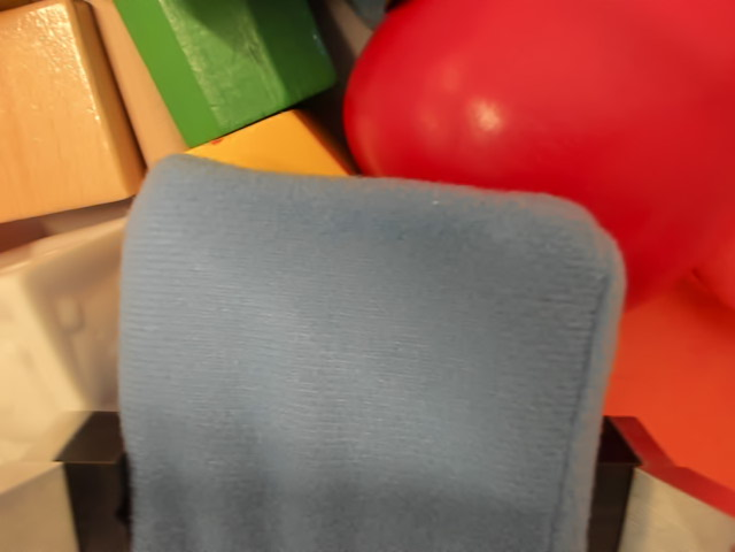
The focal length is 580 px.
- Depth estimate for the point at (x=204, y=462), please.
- 8.8 centimeters
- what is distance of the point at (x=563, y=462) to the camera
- 8.2 centimeters
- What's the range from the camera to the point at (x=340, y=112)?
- 14.1 centimeters
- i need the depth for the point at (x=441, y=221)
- 7.9 centimeters
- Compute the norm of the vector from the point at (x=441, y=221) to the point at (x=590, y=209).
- 3.2 centimeters
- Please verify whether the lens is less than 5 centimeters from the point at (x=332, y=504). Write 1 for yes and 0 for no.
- 0
